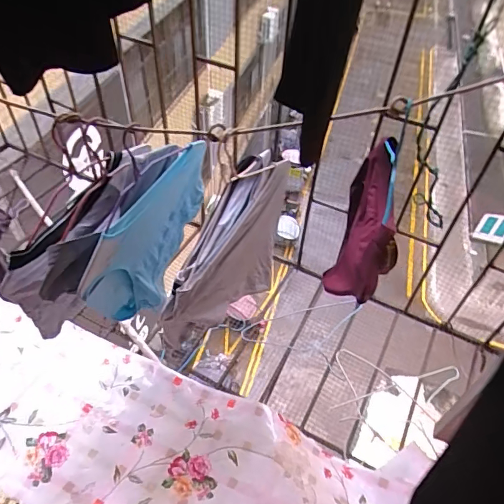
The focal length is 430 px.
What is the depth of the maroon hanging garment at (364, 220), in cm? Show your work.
Edges: (395, 137), (345, 295)
True size ≈ 30.7 cm
Size in the image = √((395 − 345)² + (295 − 137)²) = 166 px
Distance = focal length × true size / size in the image = 430 × 30.7 / 166 = 79.5 cm
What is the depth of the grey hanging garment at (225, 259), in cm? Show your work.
Edges: (287, 161), (175, 369)
True size ≈ 47.3 cm
Size in the image = √((287 − 175)² + (369 − 161)²) = 236 px
Distance = focal length × true size / size in the image = 430 × 47.3 / 236 = 86.2 cm
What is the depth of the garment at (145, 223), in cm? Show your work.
Edges: (195, 141), (115, 321)
True size ≈ 39.7 cm
Size in the image = √((195 − 115)² + (321 − 141)²) = 197 px
Distance = focal length × true size / size in the image = 430 × 39.7 / 197 = 86.7 cm
